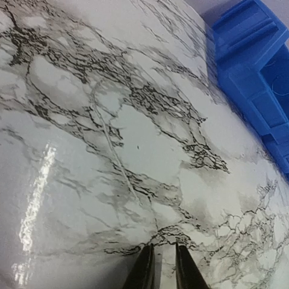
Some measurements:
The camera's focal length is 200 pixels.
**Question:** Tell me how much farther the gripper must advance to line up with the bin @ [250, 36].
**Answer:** About 19.3 cm.

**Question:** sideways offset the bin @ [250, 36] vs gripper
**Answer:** 10.9 cm right.

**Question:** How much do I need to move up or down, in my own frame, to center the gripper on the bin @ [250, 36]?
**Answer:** 12.7 cm up.

